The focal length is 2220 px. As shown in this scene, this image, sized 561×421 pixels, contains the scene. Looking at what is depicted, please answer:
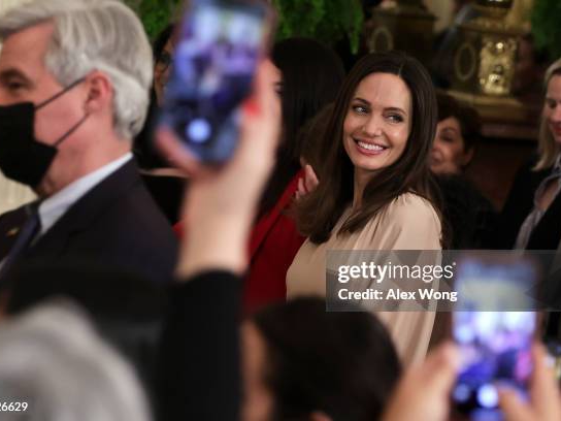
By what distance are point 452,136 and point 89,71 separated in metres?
5.68

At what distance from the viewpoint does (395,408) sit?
243cm

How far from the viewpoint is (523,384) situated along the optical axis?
103 inches

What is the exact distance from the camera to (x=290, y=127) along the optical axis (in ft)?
21.6

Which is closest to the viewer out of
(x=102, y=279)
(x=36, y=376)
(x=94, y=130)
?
(x=36, y=376)

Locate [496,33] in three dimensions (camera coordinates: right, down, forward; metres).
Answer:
(1.19, -0.97, 12.26)

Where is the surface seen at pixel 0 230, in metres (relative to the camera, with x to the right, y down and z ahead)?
(-0.56, 0.04, 4.45)

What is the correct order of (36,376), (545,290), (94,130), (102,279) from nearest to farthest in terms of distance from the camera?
(36,376)
(102,279)
(94,130)
(545,290)

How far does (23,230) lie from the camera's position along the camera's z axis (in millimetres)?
4083

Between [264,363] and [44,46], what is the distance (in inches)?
61.6

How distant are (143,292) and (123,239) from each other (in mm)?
1368

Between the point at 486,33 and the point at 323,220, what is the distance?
628 cm

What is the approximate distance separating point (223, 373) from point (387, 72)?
4.03 meters

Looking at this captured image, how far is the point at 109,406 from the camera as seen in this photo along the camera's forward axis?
198 cm

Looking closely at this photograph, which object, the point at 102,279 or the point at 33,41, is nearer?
the point at 102,279

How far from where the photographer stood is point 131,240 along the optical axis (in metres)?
3.70

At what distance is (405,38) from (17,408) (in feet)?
37.5

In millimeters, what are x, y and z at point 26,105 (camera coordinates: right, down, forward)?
(-458, -188, 3999)

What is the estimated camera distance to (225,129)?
7.46 ft

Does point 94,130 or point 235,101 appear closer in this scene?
point 235,101

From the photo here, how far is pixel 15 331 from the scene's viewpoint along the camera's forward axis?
2066 mm

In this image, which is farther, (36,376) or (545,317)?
(545,317)

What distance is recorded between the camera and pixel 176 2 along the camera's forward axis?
9084 mm
